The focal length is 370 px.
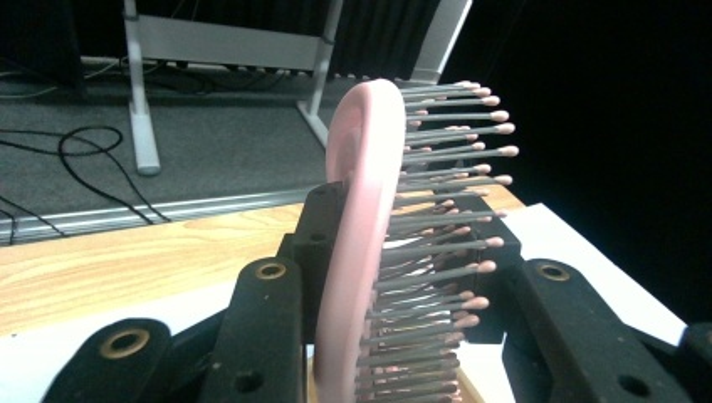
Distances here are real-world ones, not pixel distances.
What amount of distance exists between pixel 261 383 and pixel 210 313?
0.252 m

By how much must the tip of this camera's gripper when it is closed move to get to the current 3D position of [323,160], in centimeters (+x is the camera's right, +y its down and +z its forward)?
(-14.9, -18.5, 144.5)

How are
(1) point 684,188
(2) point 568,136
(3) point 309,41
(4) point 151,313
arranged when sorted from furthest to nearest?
(3) point 309,41 → (2) point 568,136 → (1) point 684,188 → (4) point 151,313

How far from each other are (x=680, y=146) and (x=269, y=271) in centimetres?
107.4

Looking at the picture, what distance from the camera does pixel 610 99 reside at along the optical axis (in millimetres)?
948

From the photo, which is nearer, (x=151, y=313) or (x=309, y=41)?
(x=151, y=313)

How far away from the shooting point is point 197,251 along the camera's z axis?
13.23 inches

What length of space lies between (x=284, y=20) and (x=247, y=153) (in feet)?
2.377

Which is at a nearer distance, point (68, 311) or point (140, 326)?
point (140, 326)

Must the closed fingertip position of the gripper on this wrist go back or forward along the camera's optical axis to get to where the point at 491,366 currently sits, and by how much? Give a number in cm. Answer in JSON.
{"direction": "forward", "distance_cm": 19.4}

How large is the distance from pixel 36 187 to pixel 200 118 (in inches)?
25.26

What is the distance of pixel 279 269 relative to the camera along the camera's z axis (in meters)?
0.076

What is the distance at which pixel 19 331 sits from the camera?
24.7 centimetres

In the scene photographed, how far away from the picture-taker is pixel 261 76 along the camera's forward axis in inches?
78.49

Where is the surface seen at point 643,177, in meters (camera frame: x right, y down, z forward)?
(0.705, -0.061, 0.885)

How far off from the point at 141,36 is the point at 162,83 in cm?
42.8

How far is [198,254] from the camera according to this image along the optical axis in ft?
1.093

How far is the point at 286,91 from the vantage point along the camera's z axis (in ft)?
6.367

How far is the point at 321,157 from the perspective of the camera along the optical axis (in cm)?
157.9

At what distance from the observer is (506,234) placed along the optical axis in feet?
0.270

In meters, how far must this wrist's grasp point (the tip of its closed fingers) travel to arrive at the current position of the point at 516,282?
0.046

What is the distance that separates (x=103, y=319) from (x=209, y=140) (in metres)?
1.316

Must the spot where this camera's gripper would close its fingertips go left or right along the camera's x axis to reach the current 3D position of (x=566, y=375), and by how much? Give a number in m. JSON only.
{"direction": "right", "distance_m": 0.021}

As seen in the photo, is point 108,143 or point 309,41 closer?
point 108,143

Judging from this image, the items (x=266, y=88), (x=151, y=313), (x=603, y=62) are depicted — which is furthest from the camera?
(x=266, y=88)

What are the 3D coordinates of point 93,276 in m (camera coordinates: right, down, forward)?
(-0.211, 0.060, 0.290)

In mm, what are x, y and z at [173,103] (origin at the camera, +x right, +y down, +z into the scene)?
(-794, -431, 1581)
